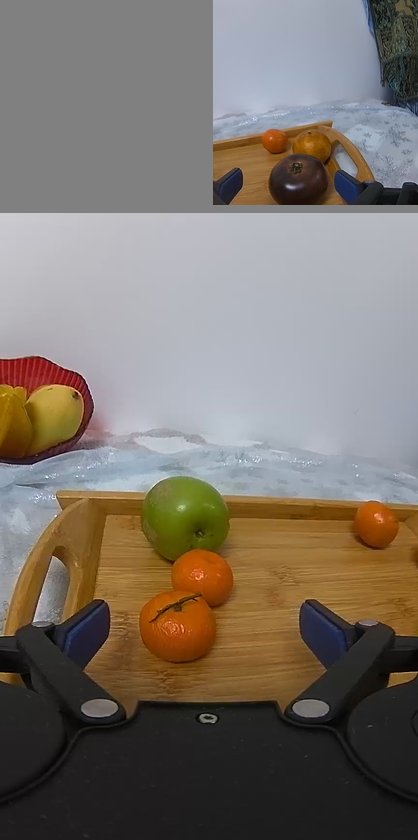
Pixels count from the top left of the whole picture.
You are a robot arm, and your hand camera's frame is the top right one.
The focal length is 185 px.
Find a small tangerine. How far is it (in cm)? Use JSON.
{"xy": [275, 140], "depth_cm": 28.8}
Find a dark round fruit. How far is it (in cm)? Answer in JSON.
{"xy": [298, 182], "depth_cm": 17.4}
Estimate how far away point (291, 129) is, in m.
0.338
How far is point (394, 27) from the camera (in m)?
0.475
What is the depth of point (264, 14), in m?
0.536
